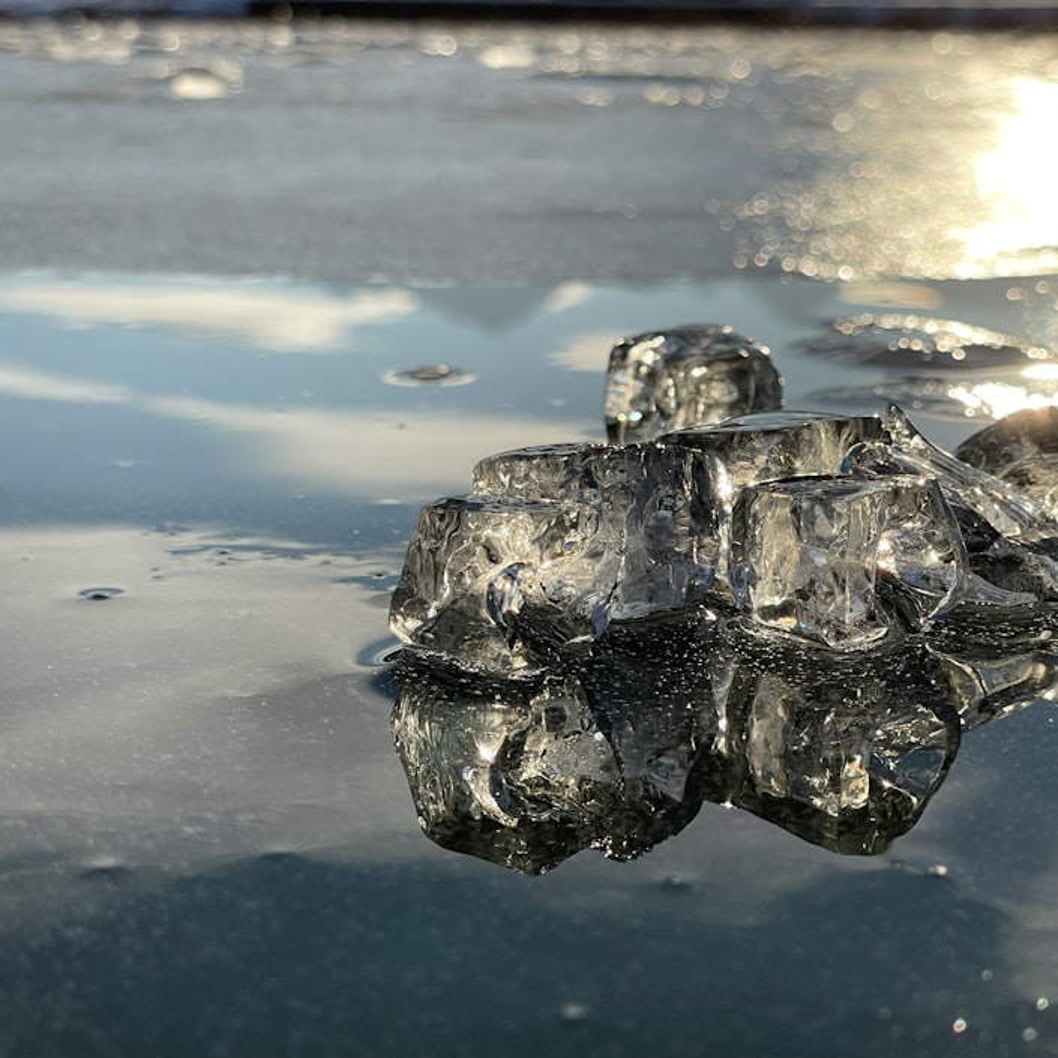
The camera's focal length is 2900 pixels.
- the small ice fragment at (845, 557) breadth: 3.2 cm
